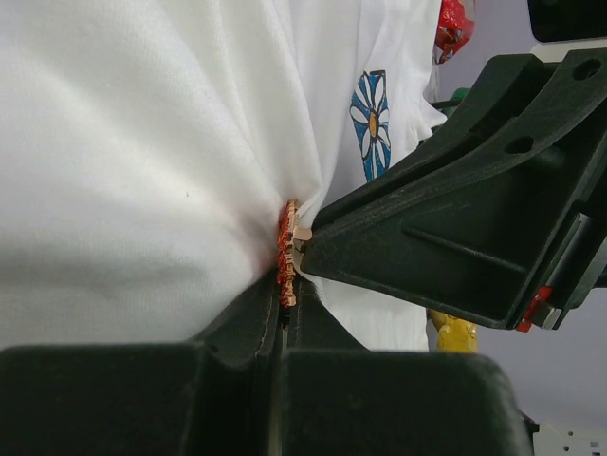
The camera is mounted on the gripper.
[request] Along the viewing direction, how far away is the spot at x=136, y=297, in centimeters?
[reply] I'd estimate 8.5 cm.
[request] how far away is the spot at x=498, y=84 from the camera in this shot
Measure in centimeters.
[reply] Close to 14.5 cm.
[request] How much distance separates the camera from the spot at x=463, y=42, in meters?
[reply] The spot at x=463, y=42 sits about 0.537 m away.
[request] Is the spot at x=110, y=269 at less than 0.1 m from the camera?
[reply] yep
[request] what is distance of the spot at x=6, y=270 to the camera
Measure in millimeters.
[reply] I'd estimate 61 mm.
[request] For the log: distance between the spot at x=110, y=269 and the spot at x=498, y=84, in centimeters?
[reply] About 15.0 cm apart.
